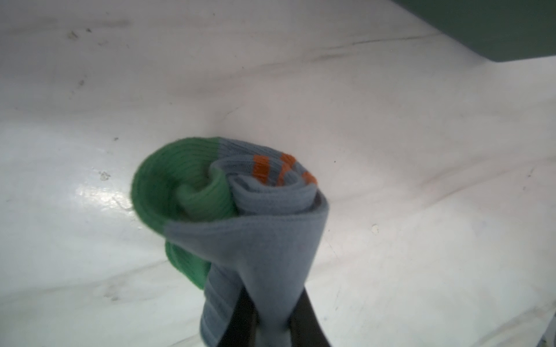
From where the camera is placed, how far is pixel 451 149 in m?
0.166

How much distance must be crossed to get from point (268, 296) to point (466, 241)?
0.821ft

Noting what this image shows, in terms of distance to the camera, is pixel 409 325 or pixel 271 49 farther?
pixel 409 325

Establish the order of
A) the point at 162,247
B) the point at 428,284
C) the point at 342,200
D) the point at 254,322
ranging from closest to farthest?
1. the point at 254,322
2. the point at 162,247
3. the point at 342,200
4. the point at 428,284

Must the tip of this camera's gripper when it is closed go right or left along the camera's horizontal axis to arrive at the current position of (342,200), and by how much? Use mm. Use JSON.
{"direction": "right", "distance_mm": 54}

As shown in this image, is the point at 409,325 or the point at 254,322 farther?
the point at 409,325

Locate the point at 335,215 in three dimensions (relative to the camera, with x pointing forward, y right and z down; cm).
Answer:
(14.6, 4.9, 3.6)

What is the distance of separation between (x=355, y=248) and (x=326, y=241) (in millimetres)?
30

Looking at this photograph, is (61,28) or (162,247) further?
(162,247)

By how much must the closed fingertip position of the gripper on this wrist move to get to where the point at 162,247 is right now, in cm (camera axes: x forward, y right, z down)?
(2.1, -6.3, -0.4)

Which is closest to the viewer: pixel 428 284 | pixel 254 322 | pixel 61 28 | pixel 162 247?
pixel 254 322

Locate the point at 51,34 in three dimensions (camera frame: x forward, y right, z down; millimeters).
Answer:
(83, -94, -52)

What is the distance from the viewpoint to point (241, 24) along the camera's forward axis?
102mm

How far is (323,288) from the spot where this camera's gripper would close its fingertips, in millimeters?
90

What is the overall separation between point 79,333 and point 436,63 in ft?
0.932

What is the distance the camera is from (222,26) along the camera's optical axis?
0.100 metres

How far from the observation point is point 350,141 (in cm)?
13.6

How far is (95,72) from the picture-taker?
0.293 feet

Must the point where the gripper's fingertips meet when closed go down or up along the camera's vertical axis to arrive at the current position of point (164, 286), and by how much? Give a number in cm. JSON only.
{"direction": "down", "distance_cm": 2.1}

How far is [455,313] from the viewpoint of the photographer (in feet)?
0.745

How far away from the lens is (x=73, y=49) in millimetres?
86

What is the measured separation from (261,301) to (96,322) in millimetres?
119

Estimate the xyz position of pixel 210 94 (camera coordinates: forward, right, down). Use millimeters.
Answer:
(105, -33, -35)

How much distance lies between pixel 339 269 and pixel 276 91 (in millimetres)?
140

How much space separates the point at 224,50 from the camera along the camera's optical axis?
4.02 inches

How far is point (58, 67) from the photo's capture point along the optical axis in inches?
3.37

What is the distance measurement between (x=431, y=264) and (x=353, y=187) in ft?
0.440
